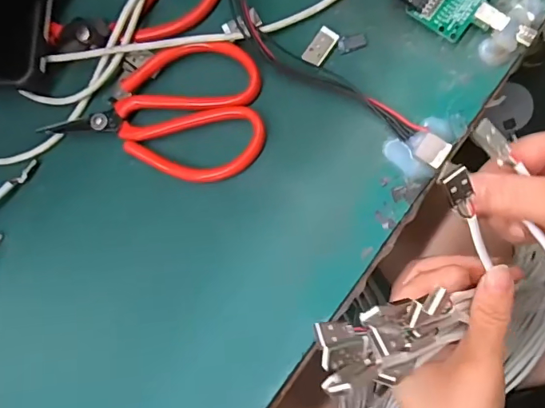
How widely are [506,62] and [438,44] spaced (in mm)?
36

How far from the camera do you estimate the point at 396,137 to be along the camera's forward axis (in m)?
0.233

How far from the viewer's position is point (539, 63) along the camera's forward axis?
0.867 meters

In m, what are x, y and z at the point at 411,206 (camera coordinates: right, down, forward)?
(0.074, 0.002, 0.227)

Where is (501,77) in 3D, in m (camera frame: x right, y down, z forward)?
(0.118, -0.064, 0.220)

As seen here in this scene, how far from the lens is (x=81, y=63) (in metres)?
0.296

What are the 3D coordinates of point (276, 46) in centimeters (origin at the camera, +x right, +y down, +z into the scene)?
(0.5, -8.4, 25.7)

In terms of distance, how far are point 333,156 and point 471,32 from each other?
9.5cm

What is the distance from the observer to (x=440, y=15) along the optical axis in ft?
0.753

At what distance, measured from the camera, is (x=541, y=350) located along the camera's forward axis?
323 millimetres

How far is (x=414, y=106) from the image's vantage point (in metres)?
0.232

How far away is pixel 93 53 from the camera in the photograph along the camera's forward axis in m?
0.284

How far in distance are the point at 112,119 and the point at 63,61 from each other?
50mm

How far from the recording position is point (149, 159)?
10.76 inches

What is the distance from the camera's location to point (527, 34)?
0.700 feet
